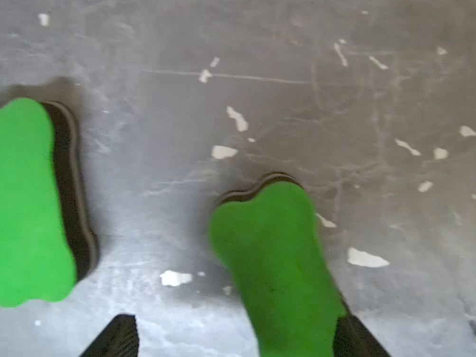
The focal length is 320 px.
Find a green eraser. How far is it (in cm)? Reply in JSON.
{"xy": [263, 230], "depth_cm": 11.2}
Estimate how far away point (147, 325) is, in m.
0.138
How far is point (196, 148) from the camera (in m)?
0.132
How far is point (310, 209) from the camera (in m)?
0.111
